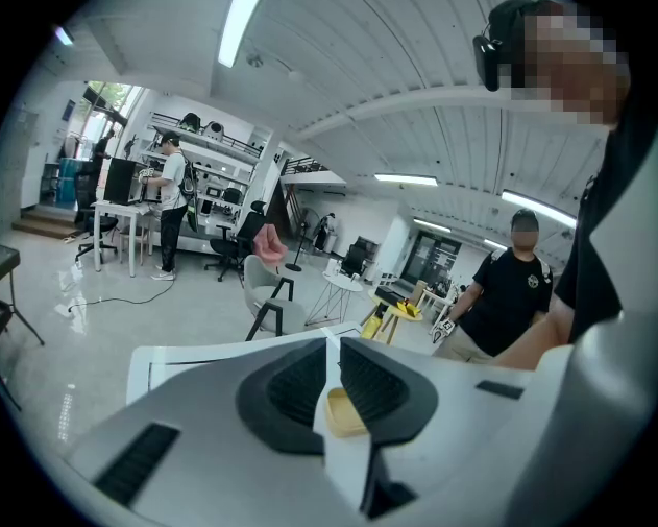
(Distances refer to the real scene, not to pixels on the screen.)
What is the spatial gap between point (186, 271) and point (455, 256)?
6907 millimetres

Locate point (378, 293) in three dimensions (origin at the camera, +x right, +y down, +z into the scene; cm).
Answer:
(49.3, 30.6, 152.9)

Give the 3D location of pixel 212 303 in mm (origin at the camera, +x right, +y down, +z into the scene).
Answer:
(-1312, 449, 1511)

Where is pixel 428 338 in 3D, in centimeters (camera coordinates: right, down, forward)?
(186.7, 142.9, 252.0)

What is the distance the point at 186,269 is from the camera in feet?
5.87

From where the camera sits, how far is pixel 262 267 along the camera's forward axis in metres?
1.21

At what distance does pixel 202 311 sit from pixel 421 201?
521.8 centimetres

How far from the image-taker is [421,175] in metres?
2.08

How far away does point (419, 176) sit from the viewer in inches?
82.57

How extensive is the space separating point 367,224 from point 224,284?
14.134 feet

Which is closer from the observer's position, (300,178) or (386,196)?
(386,196)

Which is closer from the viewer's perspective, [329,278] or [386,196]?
[329,278]

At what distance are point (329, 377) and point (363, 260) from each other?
383.1 cm

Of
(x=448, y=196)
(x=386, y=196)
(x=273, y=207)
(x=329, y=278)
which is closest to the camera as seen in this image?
(x=329, y=278)

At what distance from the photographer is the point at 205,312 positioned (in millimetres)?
1340

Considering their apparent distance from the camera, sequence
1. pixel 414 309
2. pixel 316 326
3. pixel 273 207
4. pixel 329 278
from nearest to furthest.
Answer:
1. pixel 414 309
2. pixel 329 278
3. pixel 316 326
4. pixel 273 207

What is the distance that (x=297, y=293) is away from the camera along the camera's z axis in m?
2.54

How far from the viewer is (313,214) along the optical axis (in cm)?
570.1

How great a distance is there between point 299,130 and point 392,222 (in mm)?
3475

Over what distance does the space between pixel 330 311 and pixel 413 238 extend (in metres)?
4.47

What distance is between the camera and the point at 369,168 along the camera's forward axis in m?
3.38

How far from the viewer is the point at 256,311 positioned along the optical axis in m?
0.91

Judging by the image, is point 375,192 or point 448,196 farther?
point 375,192
